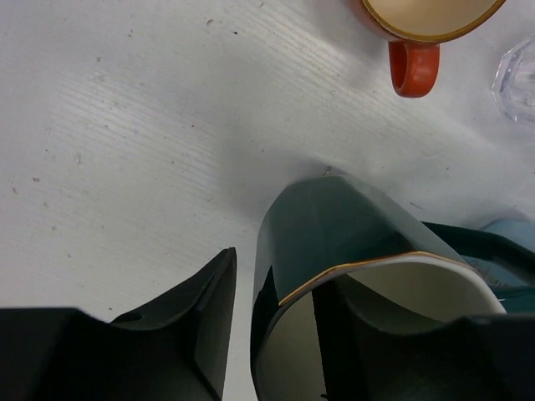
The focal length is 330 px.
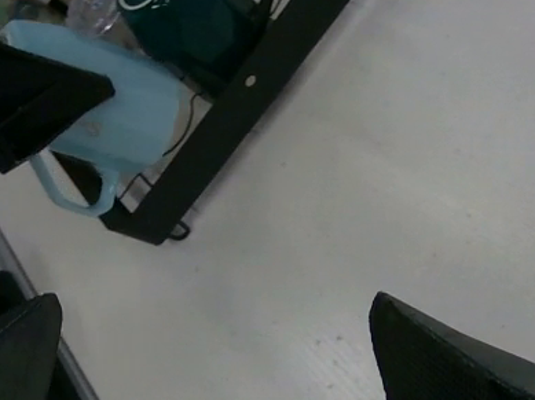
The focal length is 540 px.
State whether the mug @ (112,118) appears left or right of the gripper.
Pretty sure it's left.

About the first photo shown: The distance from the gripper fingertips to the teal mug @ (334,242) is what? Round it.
Around 5 cm, I'd say.

